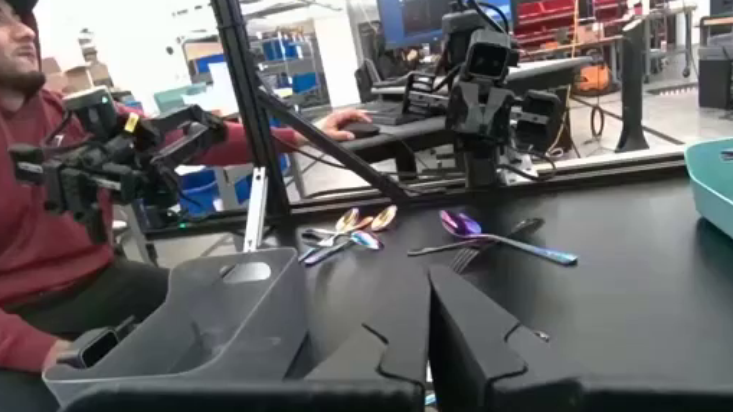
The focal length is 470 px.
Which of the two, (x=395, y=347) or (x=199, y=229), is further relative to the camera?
(x=199, y=229)

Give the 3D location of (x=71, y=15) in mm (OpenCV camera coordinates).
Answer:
(-2050, -1324, 3292)

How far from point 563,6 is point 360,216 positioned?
151.58 inches

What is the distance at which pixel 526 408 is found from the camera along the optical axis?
51 mm

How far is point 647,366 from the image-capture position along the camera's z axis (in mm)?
332

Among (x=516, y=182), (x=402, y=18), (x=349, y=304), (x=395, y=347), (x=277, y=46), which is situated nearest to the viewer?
(x=395, y=347)

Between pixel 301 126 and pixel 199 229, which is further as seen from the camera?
pixel 199 229

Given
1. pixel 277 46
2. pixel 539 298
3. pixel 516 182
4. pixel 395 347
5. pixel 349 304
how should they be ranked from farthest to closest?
1. pixel 277 46
2. pixel 516 182
3. pixel 349 304
4. pixel 539 298
5. pixel 395 347

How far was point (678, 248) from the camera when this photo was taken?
1.578 feet

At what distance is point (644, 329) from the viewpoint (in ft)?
1.219

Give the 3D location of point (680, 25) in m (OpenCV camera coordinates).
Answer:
(2.782, -1.602, 4.039)

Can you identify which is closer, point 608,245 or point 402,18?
point 608,245

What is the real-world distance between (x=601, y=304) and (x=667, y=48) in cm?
474.7

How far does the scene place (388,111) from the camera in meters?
1.322

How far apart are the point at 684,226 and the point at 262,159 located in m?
0.608

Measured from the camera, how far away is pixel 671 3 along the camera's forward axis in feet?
13.052

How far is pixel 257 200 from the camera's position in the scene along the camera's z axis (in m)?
0.768

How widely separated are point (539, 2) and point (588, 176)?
11.955ft

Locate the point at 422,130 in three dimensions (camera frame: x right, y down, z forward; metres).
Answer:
(0.137, -0.183, 1.136)

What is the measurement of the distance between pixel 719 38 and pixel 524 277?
4764 millimetres

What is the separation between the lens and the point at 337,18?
3.789 m

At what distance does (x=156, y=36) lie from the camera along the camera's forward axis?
11.925ft

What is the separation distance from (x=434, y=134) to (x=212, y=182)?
1885mm
